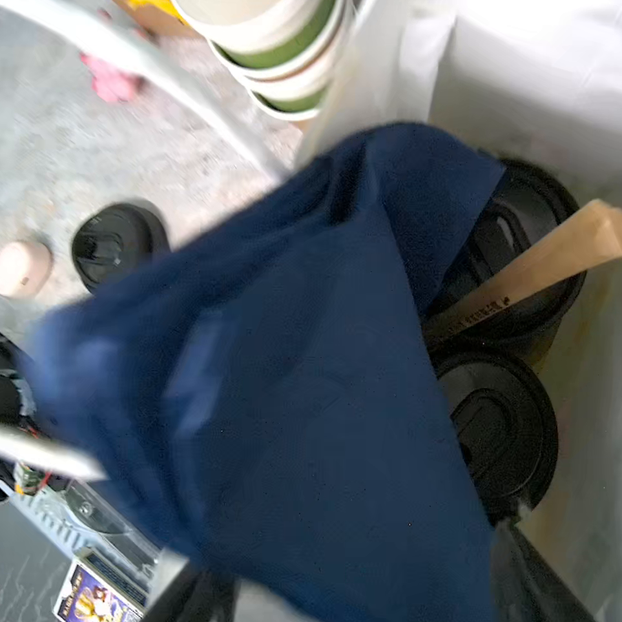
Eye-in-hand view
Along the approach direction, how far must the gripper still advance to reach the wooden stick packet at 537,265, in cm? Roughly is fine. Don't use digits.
Six centimetres
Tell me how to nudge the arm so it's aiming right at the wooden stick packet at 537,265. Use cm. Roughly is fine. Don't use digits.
Five centimetres right, four centimetres up
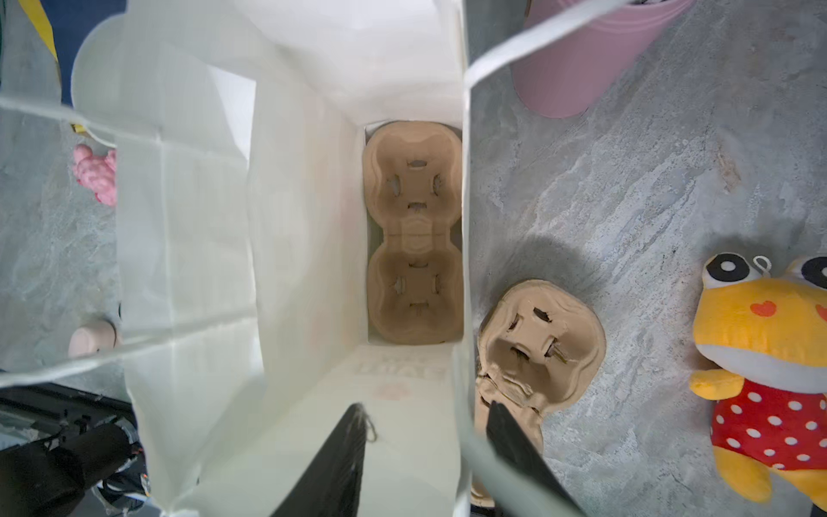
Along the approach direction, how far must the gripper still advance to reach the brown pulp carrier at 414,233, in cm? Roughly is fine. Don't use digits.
Twenty-three centimetres
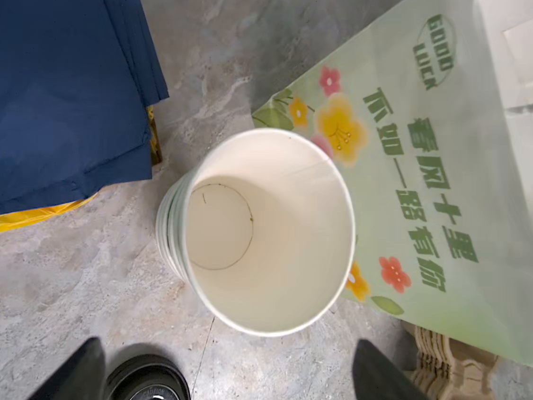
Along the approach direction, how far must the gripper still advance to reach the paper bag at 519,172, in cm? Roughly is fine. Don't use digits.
Seven centimetres
